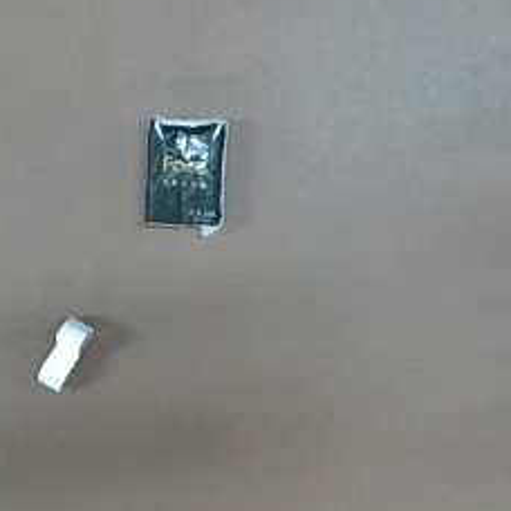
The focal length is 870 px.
What's the actual width across the black packet at (189, 175)?
A) 33 millimetres B) 54 millimetres
B

How far from the camera would you say the white paper scrap at (66, 355) is?
A) 622 millimetres B) 968 millimetres
A

Could you estimate how far the black packet at (189, 175) is from the camera?
A) 603 millimetres B) 1086 millimetres C) 1957 millimetres
A

